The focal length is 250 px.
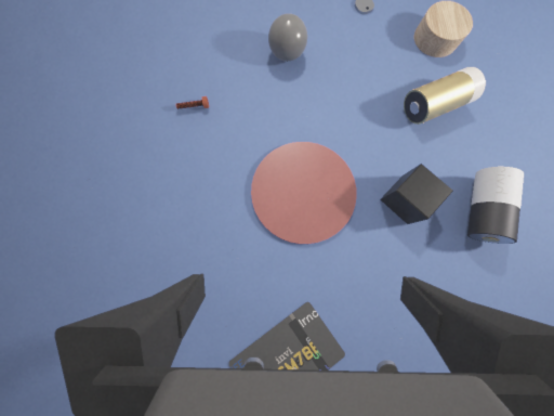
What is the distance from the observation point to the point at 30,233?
230 mm

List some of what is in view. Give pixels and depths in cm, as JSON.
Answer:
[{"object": "ball", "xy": [288, 37], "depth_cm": 23.2}, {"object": "card", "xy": [294, 345], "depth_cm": 21.1}, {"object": "coaster", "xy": [303, 193], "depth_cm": 23.4}, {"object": "cylinder", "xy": [443, 28], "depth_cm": 24.9}, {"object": "bolt", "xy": [194, 103], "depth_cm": 24.8}, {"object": "battery", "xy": [496, 205], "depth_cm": 20.6}]

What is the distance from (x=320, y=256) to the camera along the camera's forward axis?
8.93 inches

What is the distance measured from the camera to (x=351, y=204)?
23.2 centimetres

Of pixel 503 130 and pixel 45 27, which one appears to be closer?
pixel 503 130

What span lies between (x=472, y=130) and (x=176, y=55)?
12.62 inches

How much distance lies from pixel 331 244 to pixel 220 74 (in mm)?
212

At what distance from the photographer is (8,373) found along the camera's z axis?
20.7 cm

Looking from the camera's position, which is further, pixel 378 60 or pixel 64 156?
pixel 378 60

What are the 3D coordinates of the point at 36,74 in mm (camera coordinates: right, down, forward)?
(-257, -142, 263)

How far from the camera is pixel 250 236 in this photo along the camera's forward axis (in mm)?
230

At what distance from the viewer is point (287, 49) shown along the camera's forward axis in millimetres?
240

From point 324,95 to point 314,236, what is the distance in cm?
14.8

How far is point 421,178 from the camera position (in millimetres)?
206

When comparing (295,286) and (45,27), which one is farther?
(45,27)

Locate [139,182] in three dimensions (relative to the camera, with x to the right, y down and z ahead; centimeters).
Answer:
(-13.4, -2.5, 24.0)

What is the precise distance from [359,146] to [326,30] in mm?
141

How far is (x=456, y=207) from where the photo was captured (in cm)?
23.6
